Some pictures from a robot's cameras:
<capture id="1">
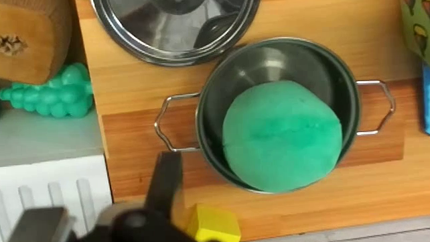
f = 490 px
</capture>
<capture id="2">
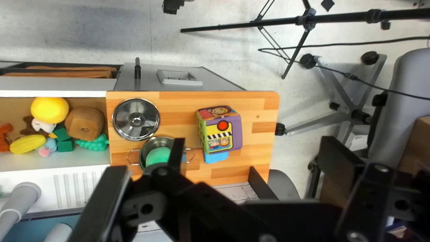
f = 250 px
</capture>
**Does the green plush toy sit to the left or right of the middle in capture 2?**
Left

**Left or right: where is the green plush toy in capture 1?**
Right

